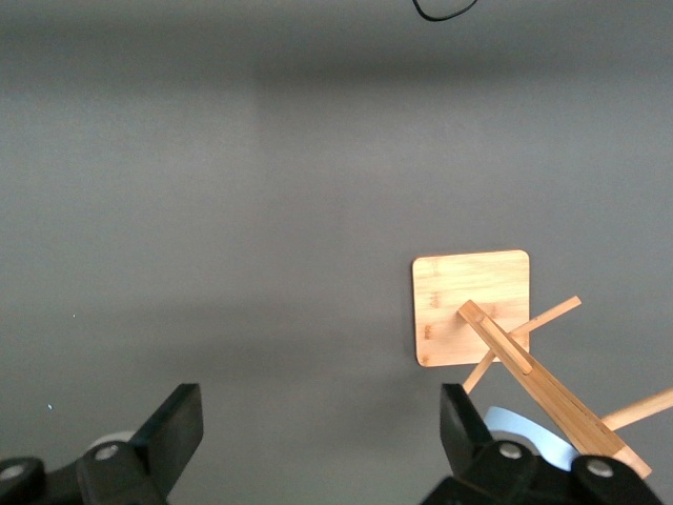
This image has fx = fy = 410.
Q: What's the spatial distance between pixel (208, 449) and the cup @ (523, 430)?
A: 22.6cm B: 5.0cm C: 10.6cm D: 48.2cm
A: D
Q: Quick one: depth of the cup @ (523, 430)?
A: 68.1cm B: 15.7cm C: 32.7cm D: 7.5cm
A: C
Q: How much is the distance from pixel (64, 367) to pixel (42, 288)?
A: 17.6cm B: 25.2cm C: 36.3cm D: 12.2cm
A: D
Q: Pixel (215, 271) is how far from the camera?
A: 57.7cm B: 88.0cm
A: A
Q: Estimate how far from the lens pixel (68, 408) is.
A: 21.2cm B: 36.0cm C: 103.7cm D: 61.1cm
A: D
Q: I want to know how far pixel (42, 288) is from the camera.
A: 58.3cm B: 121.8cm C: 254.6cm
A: A
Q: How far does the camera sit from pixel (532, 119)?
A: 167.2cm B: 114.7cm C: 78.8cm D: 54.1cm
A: D
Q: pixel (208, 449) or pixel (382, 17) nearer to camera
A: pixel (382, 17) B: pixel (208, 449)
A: A
